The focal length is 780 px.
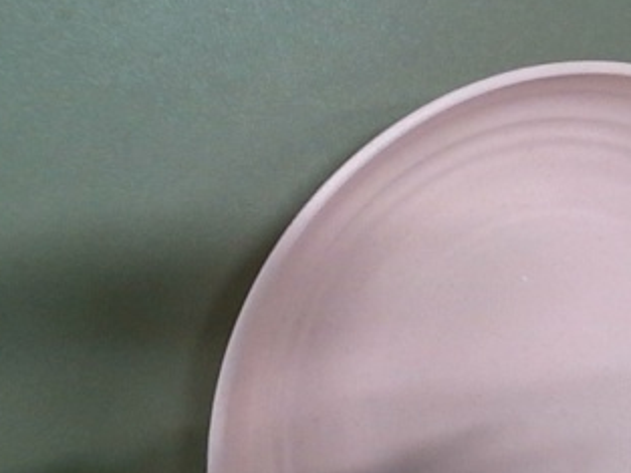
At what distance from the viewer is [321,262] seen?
19.9 cm

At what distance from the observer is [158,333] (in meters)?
0.21

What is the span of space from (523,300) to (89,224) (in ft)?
0.39

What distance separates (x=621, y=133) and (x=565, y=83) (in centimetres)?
2.8

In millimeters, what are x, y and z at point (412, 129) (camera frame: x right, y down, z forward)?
(24, -26, 191)

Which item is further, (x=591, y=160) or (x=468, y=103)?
(x=591, y=160)

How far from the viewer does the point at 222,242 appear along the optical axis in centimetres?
20.7

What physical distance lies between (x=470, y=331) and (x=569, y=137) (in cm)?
6.1

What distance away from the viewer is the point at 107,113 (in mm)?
199

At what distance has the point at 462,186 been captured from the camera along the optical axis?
0.687 ft

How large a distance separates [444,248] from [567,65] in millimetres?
59

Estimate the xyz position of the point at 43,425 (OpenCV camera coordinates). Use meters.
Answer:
(-0.066, 0.047, 0.206)

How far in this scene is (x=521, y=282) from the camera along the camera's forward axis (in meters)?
0.22

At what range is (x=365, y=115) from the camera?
0.686 ft

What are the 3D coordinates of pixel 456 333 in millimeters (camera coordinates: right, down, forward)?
(40, 27, 217)

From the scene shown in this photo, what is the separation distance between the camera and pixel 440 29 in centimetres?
20.9

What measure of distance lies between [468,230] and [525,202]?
0.02m

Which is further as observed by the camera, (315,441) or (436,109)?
(315,441)

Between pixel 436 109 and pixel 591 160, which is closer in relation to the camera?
pixel 436 109

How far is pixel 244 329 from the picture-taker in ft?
0.62
